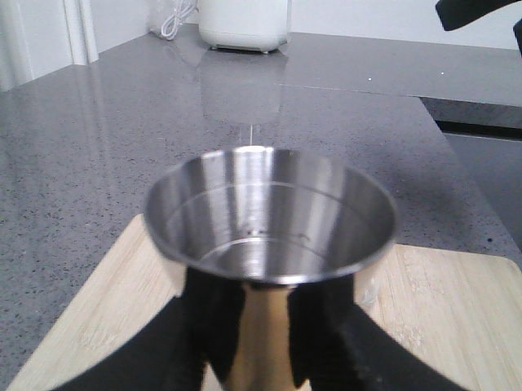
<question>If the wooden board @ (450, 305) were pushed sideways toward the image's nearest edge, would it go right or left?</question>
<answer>right</answer>
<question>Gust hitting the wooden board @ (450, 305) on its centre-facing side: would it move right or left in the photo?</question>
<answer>right</answer>
